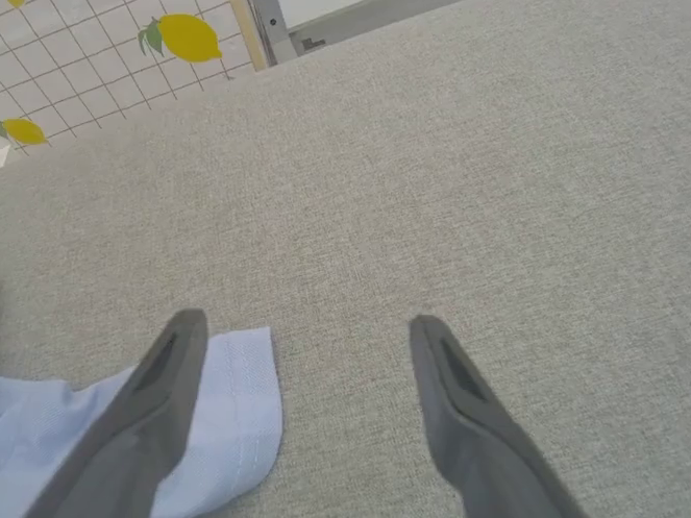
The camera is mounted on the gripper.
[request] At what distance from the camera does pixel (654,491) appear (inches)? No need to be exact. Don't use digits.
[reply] seven inches
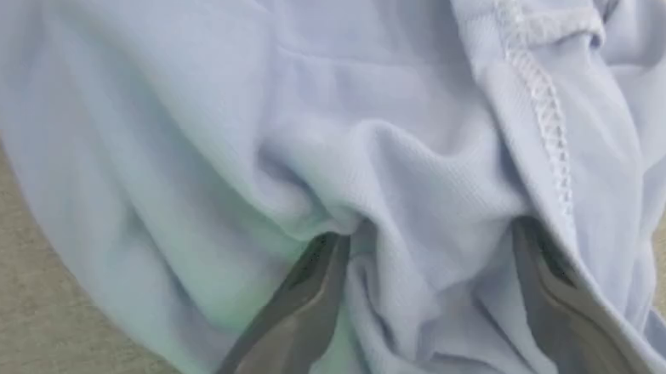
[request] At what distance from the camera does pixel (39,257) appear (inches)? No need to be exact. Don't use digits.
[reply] six inches
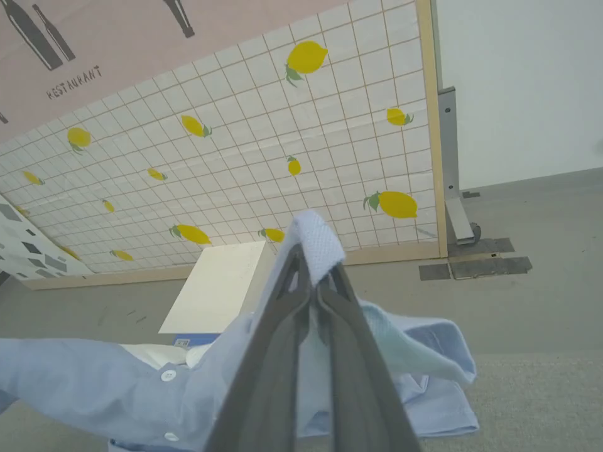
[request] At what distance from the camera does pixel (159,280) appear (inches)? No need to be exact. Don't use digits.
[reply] forty-five inches
